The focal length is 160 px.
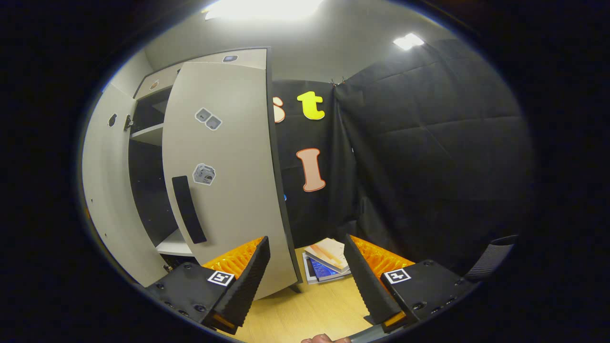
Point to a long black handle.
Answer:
(188,209)

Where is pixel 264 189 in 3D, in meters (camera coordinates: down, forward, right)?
(0.039, 0.340, -0.095)

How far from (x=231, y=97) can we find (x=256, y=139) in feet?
0.437

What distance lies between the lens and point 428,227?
1.803ft

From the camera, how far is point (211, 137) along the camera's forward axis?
261mm

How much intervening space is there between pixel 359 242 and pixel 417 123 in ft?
2.357

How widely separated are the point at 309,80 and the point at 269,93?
93.2 cm

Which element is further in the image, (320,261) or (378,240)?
(378,240)

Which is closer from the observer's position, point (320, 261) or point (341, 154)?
point (320, 261)

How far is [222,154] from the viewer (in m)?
0.280

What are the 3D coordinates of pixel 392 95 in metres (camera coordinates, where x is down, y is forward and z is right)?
(-0.481, 0.613, 0.467)

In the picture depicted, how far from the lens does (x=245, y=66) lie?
0.281 metres

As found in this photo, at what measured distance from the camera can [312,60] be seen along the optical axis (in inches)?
40.31

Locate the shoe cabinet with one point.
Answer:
[148, 138]

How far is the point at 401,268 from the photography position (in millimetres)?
63

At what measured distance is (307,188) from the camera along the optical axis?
3.004 ft

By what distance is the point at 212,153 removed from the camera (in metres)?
0.266

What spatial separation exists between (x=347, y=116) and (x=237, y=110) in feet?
2.857

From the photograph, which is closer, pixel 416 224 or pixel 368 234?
pixel 416 224
